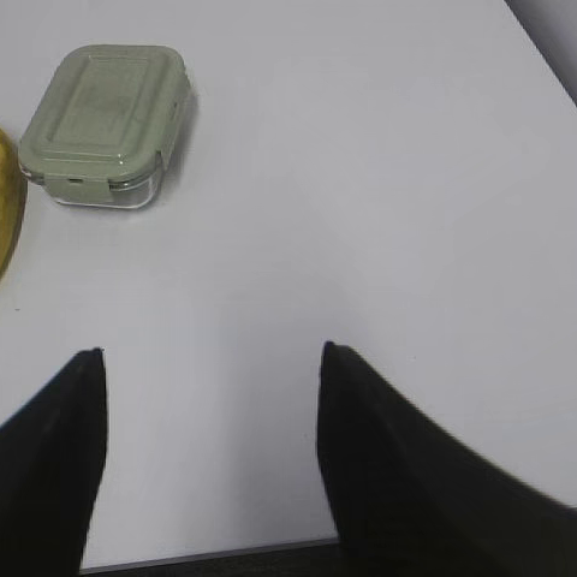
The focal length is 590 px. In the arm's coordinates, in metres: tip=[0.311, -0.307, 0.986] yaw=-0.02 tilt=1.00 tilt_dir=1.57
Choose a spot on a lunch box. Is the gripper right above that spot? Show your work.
Lunch box: pixel (108, 120)
Where the gripper would land: (215, 549)
Gap right in the image ≈ -0.070 m
Gap up in the image ≈ 0.272 m
Image right, in the arm's axes = (cos(yaw), sin(yaw)) = (cos(-0.02), sin(-0.02)) = (1.000, -0.020)
Image up, in the arm's axes = (-sin(yaw), cos(yaw)) = (0.020, 1.000)
Move = gap right × image right + gap up × image up = -0.070 × (1.000, -0.020) + 0.272 × (0.020, 1.000) = (-0.065, 0.273) m
Goal = tip + move = (0.311, -0.307) + (-0.065, 0.273) = (0.246, -0.034) m
Length of the move = √((-0.065)² + 0.273²) = 0.281 m
Lined up (within 0.02 m)? 0.281 ≥ 0.02, so no
